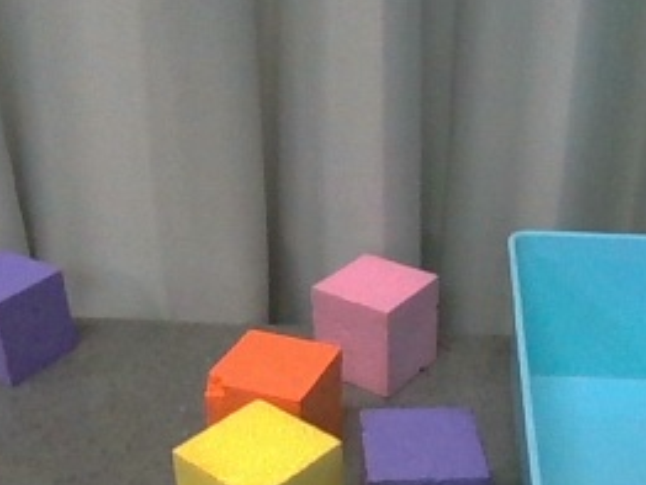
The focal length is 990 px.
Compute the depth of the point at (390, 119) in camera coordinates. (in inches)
25.4 in.
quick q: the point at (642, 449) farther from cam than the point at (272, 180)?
No.
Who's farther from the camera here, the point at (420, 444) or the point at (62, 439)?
The point at (62, 439).
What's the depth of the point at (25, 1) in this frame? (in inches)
25.9 in.
